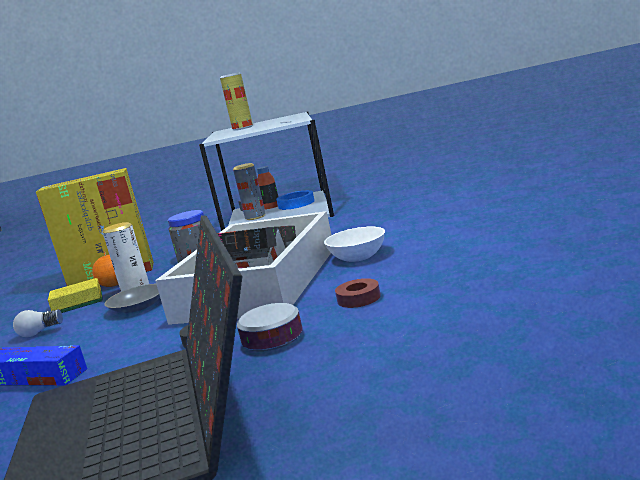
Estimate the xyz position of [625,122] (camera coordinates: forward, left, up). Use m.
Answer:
(1.829, -0.883, 0.339)

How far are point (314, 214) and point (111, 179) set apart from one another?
1.391 ft

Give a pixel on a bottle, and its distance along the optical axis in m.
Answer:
[267, 188], 1.637 m

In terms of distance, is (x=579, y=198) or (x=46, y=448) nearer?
(x=46, y=448)

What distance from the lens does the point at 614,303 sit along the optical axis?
753mm

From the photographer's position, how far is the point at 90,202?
127.4 cm

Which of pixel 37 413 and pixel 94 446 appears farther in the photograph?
pixel 37 413

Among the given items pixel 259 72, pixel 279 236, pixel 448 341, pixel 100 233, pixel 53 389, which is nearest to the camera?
pixel 448 341

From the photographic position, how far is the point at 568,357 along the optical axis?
65.7cm

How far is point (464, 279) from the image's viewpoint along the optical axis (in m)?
0.92

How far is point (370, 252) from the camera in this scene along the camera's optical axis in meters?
1.09

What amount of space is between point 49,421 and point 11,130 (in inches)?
163.79

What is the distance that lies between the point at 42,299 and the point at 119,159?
3135 millimetres

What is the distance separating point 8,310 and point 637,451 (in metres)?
1.16

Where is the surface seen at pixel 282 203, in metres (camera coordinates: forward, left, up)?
(1.600, 0.095, 0.092)

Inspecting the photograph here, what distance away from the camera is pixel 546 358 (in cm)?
66.4

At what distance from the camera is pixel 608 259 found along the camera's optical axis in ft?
2.90

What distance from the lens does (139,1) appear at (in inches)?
167.41
